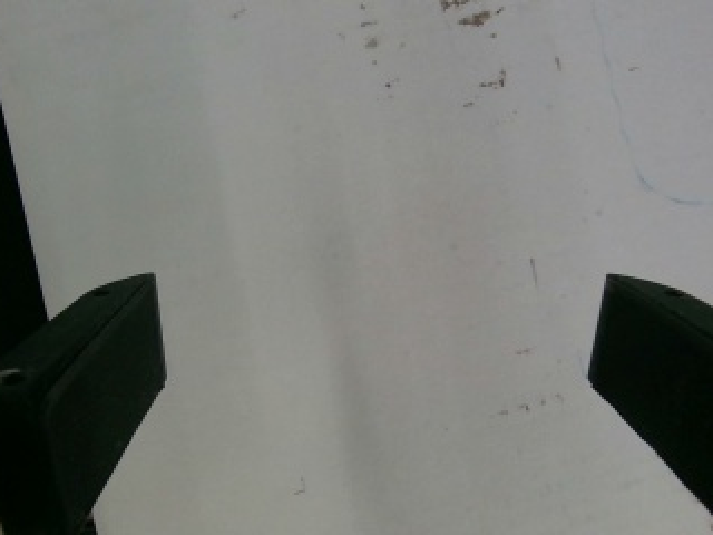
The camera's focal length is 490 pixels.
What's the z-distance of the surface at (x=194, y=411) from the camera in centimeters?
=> 23.0 cm
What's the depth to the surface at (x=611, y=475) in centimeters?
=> 24.6 cm
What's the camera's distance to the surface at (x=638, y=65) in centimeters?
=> 25.4 cm
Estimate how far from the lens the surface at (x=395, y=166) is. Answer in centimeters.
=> 24.1 cm
